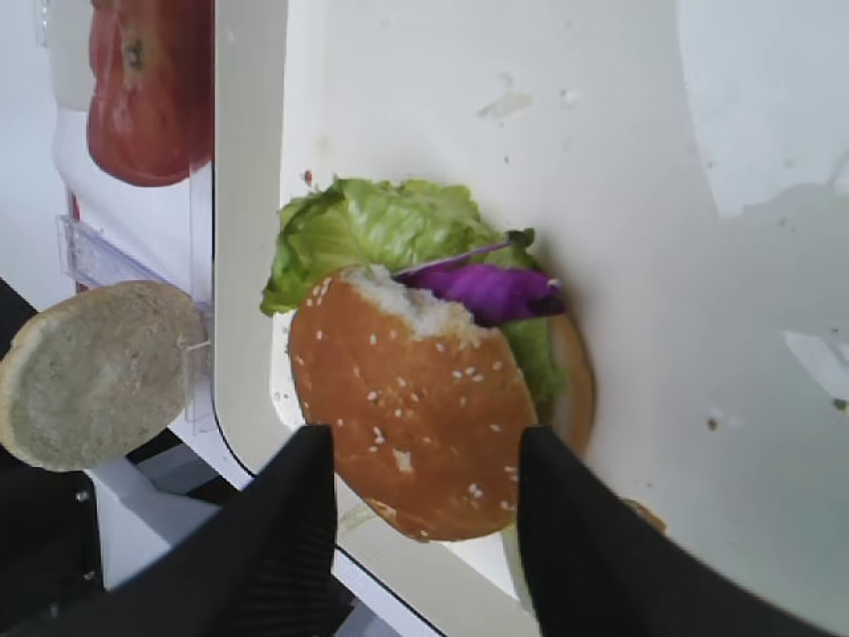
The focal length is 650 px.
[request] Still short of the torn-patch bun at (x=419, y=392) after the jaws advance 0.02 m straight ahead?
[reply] yes
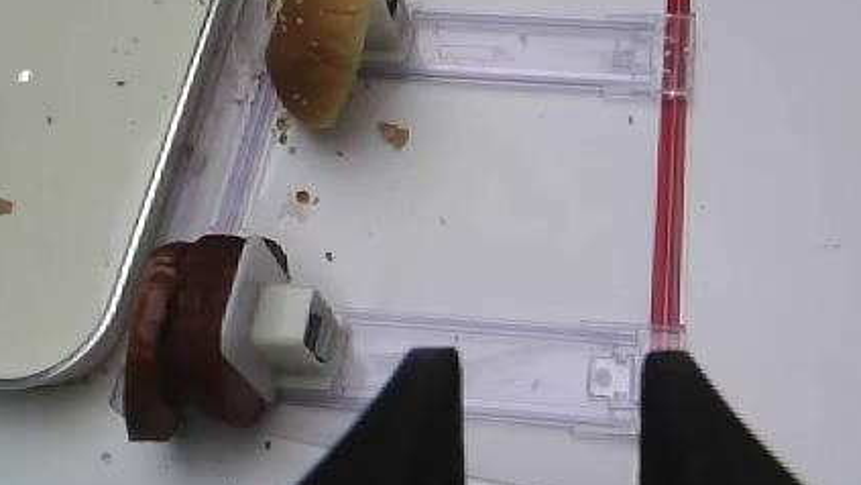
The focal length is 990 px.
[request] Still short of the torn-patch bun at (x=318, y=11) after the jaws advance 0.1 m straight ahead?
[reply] yes
